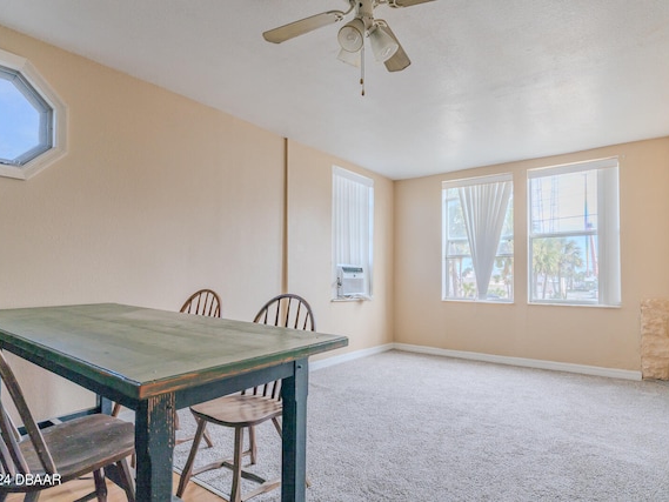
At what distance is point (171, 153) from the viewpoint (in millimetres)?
3158

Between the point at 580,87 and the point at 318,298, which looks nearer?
the point at 580,87

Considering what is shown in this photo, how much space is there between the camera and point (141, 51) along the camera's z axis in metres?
2.56

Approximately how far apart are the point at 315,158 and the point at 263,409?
3.20 metres

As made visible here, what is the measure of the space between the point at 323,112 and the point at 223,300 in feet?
5.98

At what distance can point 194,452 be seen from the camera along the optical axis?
186 cm

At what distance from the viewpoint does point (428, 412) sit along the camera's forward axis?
122 inches

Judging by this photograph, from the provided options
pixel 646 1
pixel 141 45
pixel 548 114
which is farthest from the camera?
pixel 548 114

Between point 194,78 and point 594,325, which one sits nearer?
point 194,78

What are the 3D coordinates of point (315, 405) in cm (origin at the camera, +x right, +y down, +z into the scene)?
(-15, 123, 325)

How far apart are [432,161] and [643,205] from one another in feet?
7.26

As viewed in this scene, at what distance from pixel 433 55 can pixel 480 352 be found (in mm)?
3688

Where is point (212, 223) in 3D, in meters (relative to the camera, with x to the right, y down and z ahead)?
(-1.03, -0.23, 3.45)

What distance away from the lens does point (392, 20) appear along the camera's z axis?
7.20 feet

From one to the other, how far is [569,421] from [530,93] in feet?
8.02

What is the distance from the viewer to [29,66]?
2420 mm

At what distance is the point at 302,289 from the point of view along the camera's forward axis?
4275 millimetres

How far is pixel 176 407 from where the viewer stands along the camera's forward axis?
1.04 metres

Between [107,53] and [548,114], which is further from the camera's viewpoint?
[548,114]

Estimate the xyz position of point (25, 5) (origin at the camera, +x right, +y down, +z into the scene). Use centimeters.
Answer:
(-160, -127, 214)

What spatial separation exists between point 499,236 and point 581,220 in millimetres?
882

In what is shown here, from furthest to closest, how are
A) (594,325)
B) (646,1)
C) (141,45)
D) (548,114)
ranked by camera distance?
(594,325) → (548,114) → (141,45) → (646,1)

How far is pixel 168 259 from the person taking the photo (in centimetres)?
312
